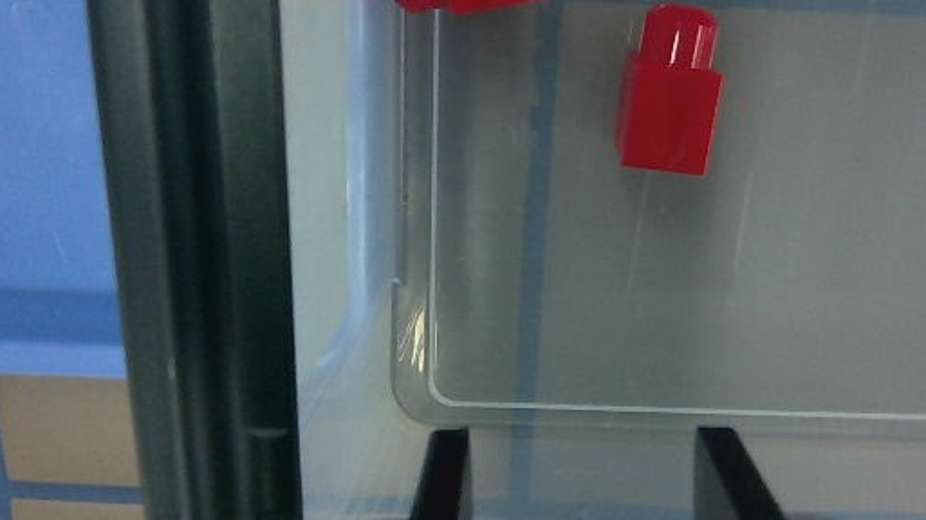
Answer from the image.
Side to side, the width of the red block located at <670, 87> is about 32 mm.
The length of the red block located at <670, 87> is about 56 mm.
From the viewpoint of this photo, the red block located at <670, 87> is 278 mm away.
